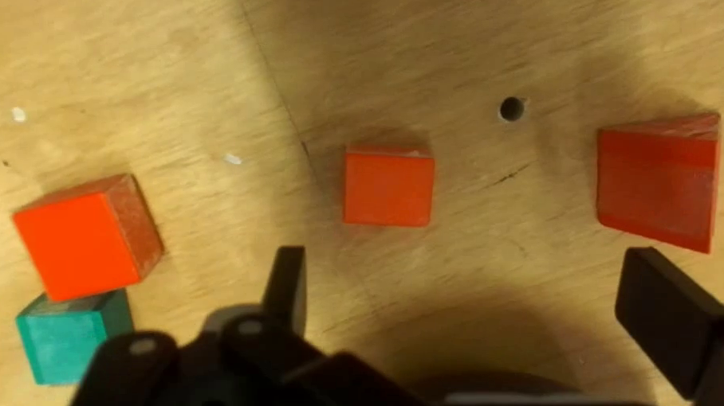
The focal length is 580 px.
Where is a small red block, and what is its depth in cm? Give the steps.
Location: (389, 186)
Edges: (342, 181), (433, 184)
Span in the image = √((433 - 342)² + (184 - 181)²) = 91 px
True span ≈ 3.3 cm
Distance from the camera = focal length × true span / span in the image = 580 × 3.3 / 91 = 21.0 cm
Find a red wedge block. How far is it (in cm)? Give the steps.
Location: (660, 181)
Edges: (597, 179), (718, 183)
Span in the image = √((718 - 597)² + (183 - 179)²) = 121 px
True span ≈ 4.4 cm
Distance from the camera = focal length × true span / span in the image = 580 × 4.4 / 121 = 21.1 cm
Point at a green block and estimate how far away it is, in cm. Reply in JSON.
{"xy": [64, 340], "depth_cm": 22.9}
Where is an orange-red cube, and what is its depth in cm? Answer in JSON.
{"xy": [78, 243], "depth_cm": 21.2}
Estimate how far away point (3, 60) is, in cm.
21.7
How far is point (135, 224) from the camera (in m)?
0.223
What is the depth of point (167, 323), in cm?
25.4
